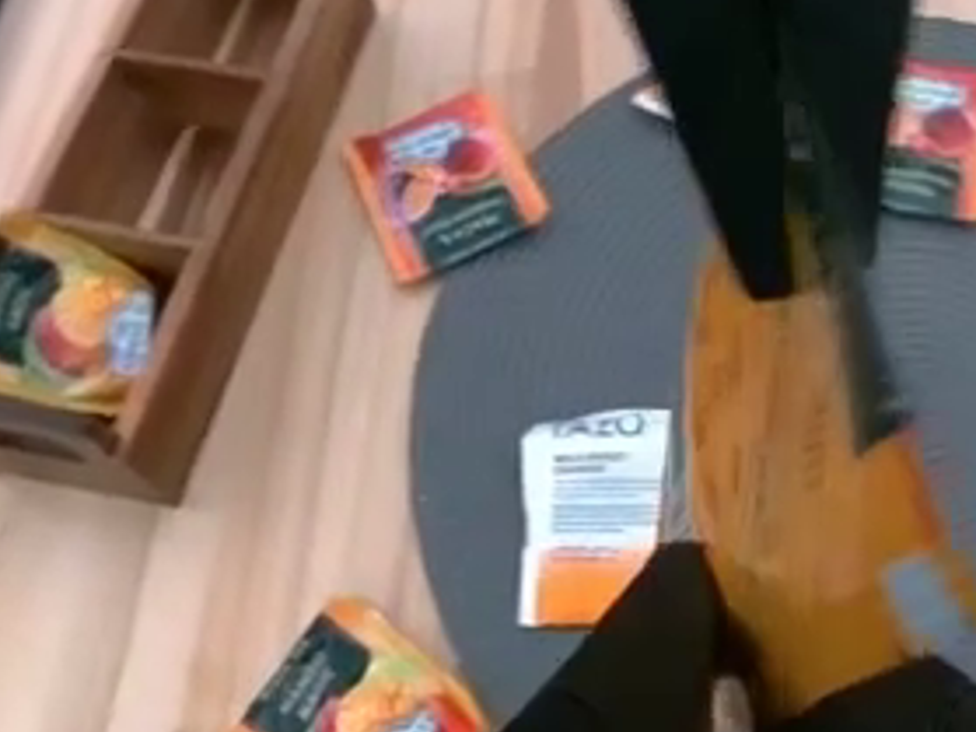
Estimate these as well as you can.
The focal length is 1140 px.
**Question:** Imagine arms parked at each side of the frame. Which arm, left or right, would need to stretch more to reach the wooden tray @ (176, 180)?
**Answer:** right

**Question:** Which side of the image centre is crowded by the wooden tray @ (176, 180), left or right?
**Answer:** left

